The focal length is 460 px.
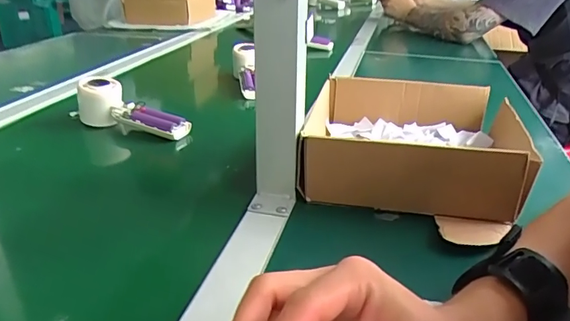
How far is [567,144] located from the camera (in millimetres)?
1284

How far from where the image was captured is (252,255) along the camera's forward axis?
38.1cm

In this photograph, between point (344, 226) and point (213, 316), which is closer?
point (213, 316)

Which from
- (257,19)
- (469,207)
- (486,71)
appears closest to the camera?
(257,19)

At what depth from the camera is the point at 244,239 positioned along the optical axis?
39.1 cm

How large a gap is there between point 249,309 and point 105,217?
590mm

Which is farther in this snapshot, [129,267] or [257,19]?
[129,267]

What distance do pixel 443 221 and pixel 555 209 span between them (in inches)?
3.96

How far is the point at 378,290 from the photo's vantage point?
217mm

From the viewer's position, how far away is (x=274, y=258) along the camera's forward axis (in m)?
0.39

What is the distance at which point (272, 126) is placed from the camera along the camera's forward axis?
441 millimetres

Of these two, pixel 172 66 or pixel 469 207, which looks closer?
pixel 469 207

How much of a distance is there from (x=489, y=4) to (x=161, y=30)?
0.86m

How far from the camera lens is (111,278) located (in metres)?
0.78

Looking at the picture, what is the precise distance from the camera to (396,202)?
1.431 ft

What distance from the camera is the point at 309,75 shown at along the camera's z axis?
3.723 feet

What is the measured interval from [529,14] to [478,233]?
0.95 metres

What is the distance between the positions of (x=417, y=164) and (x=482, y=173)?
5.8 centimetres

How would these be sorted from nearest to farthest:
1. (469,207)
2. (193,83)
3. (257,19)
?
(257,19) < (469,207) < (193,83)

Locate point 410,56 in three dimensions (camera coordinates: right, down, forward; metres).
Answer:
(0.295, -0.245, 1.082)

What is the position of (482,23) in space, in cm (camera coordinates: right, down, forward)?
(49.2, -34.2, 114.9)

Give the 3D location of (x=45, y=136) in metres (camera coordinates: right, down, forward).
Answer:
(-0.332, -0.034, 0.638)

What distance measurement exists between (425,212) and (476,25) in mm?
887
